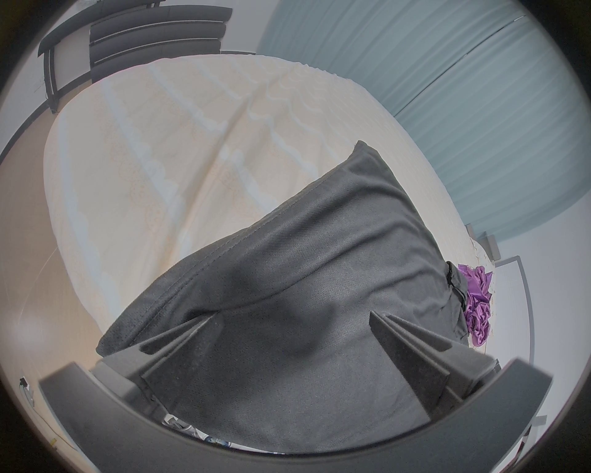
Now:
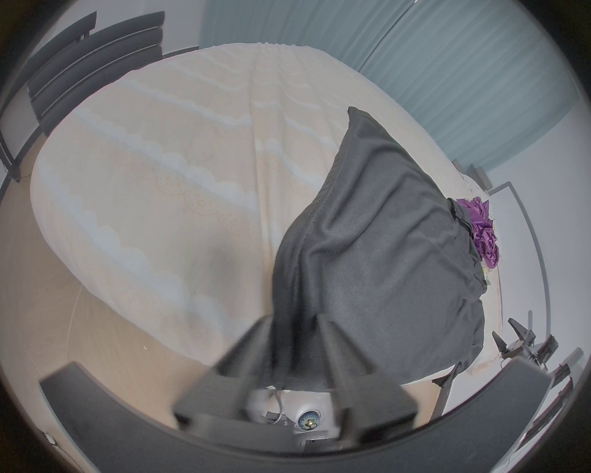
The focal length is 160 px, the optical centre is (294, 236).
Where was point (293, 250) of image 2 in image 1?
[194, 267]
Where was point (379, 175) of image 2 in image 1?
[358, 216]
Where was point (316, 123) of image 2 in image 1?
[307, 147]
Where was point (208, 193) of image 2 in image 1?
[151, 187]
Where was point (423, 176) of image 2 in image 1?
[423, 231]
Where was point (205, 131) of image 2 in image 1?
[183, 130]
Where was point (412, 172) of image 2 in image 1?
[410, 224]
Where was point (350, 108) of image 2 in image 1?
[358, 142]
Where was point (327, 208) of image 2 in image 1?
[259, 234]
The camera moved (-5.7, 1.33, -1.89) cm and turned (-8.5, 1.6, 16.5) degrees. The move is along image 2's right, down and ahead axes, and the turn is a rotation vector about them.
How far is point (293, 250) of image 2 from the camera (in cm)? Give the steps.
In image 1: (194, 267)
Lens distortion: too large to triangulate
Depth ≈ 10.8 cm
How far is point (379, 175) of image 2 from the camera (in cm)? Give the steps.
In image 1: (358, 216)
Lens distortion: too large to triangulate
Depth ≈ 19.1 cm
